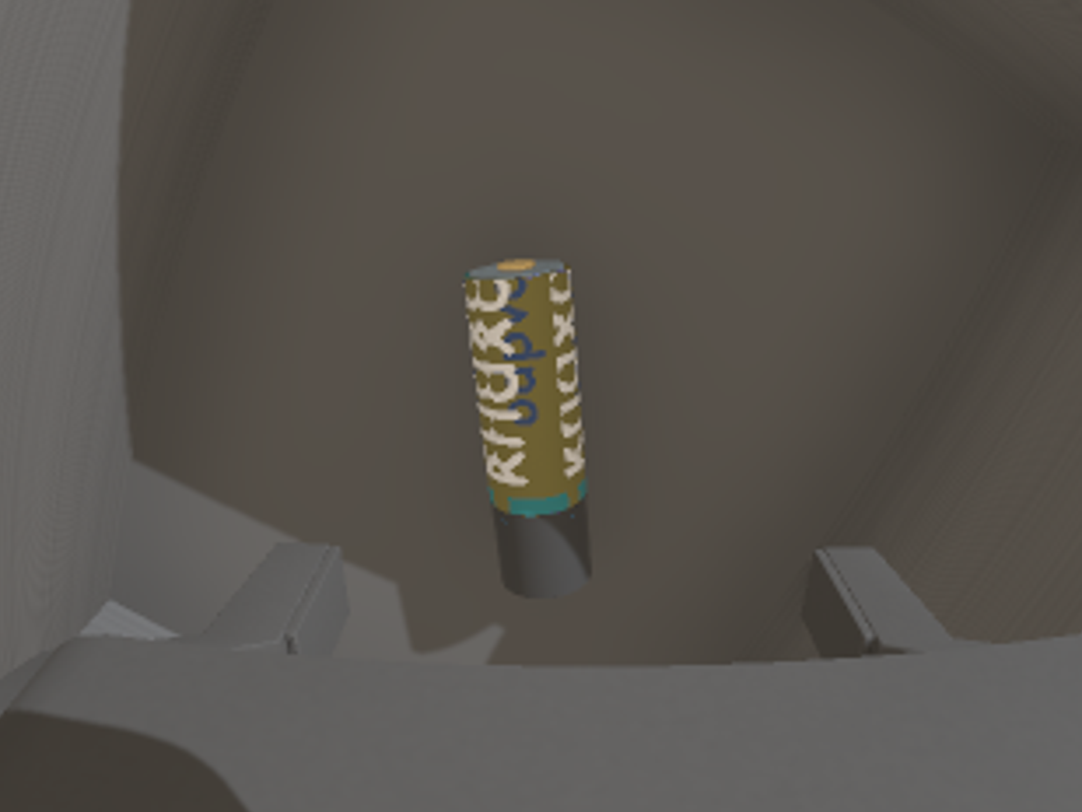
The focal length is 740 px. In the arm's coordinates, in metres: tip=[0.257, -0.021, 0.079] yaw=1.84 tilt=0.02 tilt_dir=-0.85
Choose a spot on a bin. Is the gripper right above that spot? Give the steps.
Bin: at (642, 71)
Where the gripper would land: (576, 422)
Offset right in the picture ≈ 0.012 m
Offset up in the picture ≈ 0.071 m
Picture right, in the arm's axes = (cos(yaw), sin(yaw)) = (cos(1.84), sin(1.84)) = (-0.266, 0.964)
Picture up, in the arm's axes = (-sin(yaw), cos(yaw)) = (-0.964, -0.266)
Move = offset right · picture right + offset up · picture up = 0.012 · (-0.266, 0.964) + 0.071 · (-0.964, -0.266) = (-0.072, -0.007) m
Goal = tip + move = (0.257, -0.021) + (-0.072, -0.007) = (0.185, -0.028) m
Length of the move = √((-0.072)² + (-0.007)²) = 0.072 m
Lined up (within 0.02 m)? 0.072 ≥ 0.02, so no
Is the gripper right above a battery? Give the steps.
Battery: at (530, 425)
Where the gripper would land: (576, 422)
Offset right in the picture ≈ -0.009 m
Offset up in the picture ≈ 0.001 m
Picture right, in the arm's axes = (cos(yaw), sin(yaw)) = (cos(1.84), sin(1.84)) = (-0.266, 0.964)
Picture up, in the arm's axes = (-sin(yaw), cos(yaw)) = (-0.964, -0.266)
Move = offset right · picture right + offset up · picture up = -0.009 · (-0.266, 0.964) + 0.001 · (-0.964, -0.266) = (0.001, -0.009) m
Goal = tip + move = (0.257, -0.021) + (0.001, -0.009) = (0.258, -0.030) m
Length of the move = √(0.001² + (-0.009)²) = 0.009 m
Lined up (within 0.02 m)? 0.009 < 0.02, so yes
